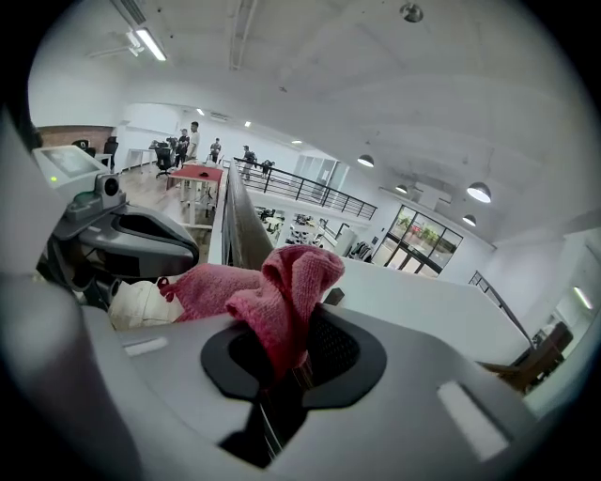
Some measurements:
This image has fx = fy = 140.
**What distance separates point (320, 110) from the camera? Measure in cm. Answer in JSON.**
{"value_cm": 322.1}

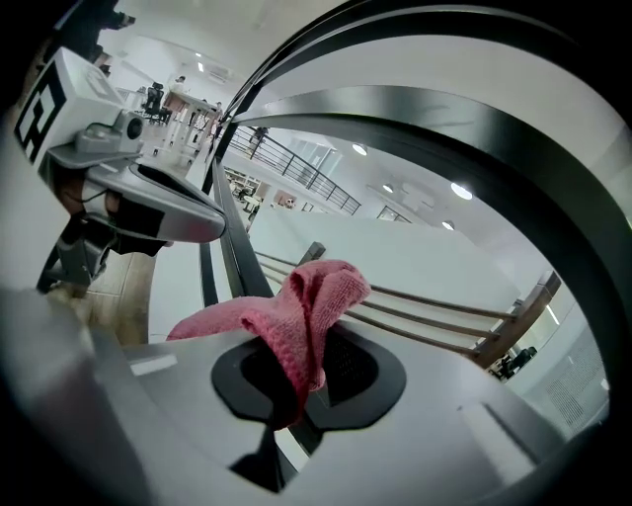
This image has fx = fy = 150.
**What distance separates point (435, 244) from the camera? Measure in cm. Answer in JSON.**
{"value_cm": 103.9}

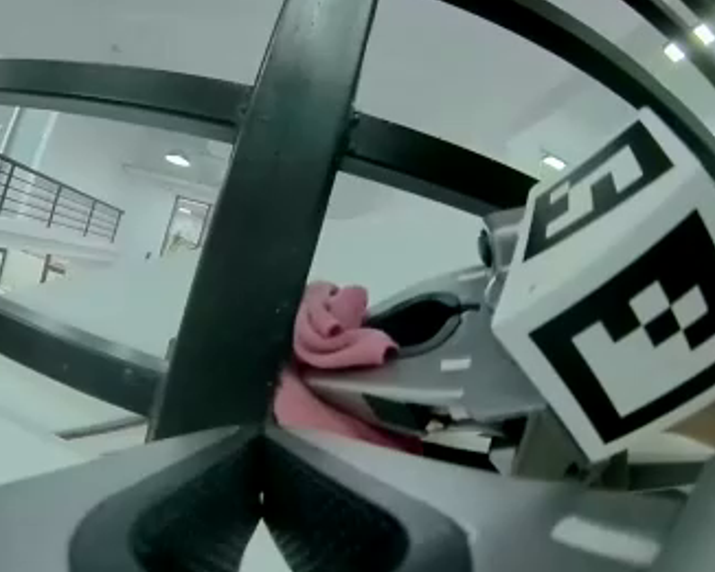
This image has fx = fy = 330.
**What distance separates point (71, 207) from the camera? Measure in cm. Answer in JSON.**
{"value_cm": 427.3}

